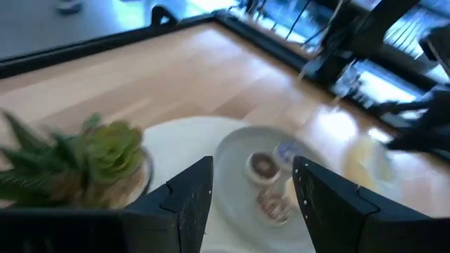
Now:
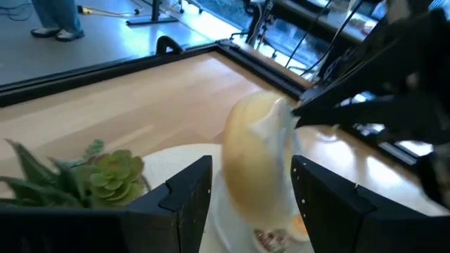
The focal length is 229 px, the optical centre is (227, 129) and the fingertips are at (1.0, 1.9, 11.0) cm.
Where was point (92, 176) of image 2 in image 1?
[90, 147]
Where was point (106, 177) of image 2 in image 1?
[105, 148]
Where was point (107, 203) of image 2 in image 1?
[107, 173]
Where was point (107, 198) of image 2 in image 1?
[107, 169]
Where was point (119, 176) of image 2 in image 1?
[118, 147]
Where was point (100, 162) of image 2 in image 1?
[98, 134]
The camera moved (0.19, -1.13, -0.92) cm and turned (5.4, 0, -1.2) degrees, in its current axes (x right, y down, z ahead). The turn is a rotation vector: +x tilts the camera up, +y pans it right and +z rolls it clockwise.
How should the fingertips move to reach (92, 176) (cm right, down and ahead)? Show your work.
Same point in image 1: (90, 147)
Lens distortion: small
Without the rotation = (90, 147) rotated by (-5.4, 0, 1.2) degrees = (88, 166)
Shift in y = 166 - 176 = -10 px
Pixels from centre = 166 - 129 = 37 px
Depth = (focal length * move down - pixels from centre * move ahead) / shift = (229 * (-1.13) - 37 * (-0.92)) / (-10) = (-258.77 - (-34.04)) / (-10) = -224.73 / (-10) = 22.5 cm
Right of the camera ≈ -13.4 cm
Down from the camera ≈ 4.7 cm
Offset = (right, down, depth) - fingertips = (-13.4, 4.7, 22.5) - (1.0, 1.9, 11.0) = (-14.4, 2.8, 11.5) cm
Would closing now pinch that exact spot? no
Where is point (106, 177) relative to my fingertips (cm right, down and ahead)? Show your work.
Same point in image 1: (105, 148)
Lens distortion: small
Without the rotation = (105, 148) rotated by (-5.4, 0, 1.2) degrees = (103, 167)
Shift in y = 167 - 177 = -10 px
Pixels from centre = 167 - 129 = 38 px
Depth = (focal length * move down - pixels from centre * move ahead) / shift = (229 * (-1.13) - 38 * (-0.92)) / (-10) = (-258.77 - (-34.96)) / (-10) = -223.81 / (-10) = 22.4 cm
Right of the camera = (x - centre x) * depth / focal length = (106 - 227) * 22.4 / 229 = -11.8 cm
Down from the camera = (y - centre y) * depth / focal length = (177 - 129) * 22.4 / 229 = 4.7 cm
Offset = (right, down, depth) - fingertips = (-11.8, 4.7, 22.4) - (1.0, 1.9, 11.0) = (-12.8, 2.8, 11.4) cm
Would closing now pinch that exact spot? no
